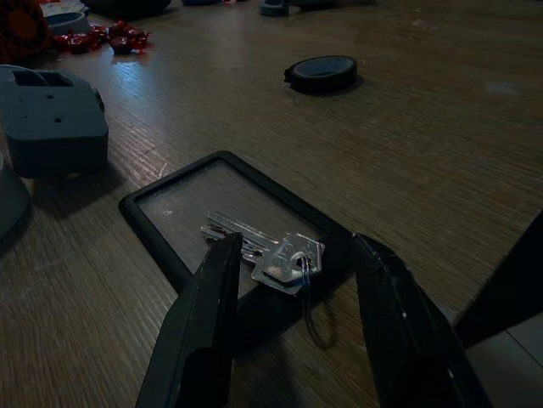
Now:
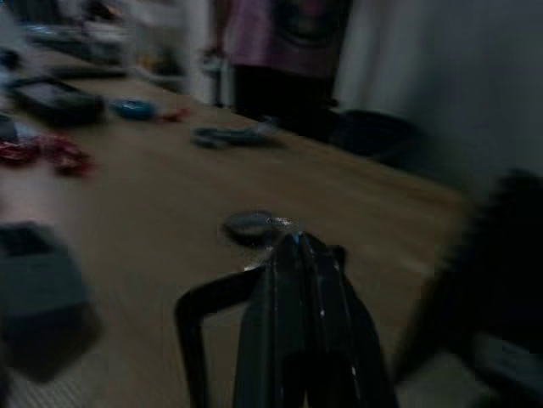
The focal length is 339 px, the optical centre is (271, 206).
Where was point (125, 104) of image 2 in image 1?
out of view
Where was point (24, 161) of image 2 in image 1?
[89, 48]
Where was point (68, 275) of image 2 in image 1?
[83, 107]
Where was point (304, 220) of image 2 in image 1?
[395, 64]
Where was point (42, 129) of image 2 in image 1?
[111, 25]
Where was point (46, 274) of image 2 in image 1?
[57, 103]
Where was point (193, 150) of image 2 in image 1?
[260, 19]
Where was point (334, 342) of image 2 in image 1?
on the gripper
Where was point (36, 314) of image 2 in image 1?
[42, 139]
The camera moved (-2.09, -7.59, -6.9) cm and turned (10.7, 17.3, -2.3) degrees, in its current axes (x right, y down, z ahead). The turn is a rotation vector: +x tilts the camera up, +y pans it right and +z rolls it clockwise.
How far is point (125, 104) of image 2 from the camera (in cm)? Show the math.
Match in image 1: out of view, so can't triangulate
Estimated depth ~ 61.5 cm
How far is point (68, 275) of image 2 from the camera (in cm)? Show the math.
Match in image 1: (83, 107)
Lens distortion: small
Corrected for the turn = (83, 107) rotated by (-10.7, -17.3, 2.3) degrees = (-66, 146)
Parallax in x = -66 - 68 = -134 px
Pixels from centre = -66 - 271 = -337 px
Depth = (focal length * move right - pixels from centre * move ahead) / parallax = (339 * (-2.09) - (-337) * (-6.9)) / (-134) = (-708.51 - 2325.3) / (-134) = -3033.81 / (-134) = 22.6 cm
